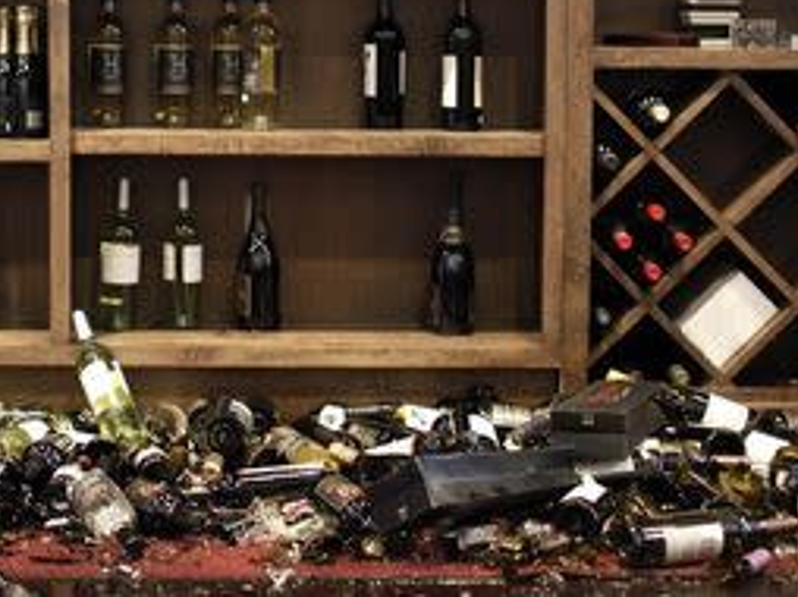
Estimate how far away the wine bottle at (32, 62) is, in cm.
445.7
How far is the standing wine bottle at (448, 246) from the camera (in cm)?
452.7
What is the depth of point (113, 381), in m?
3.918
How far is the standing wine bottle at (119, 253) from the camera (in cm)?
451.6
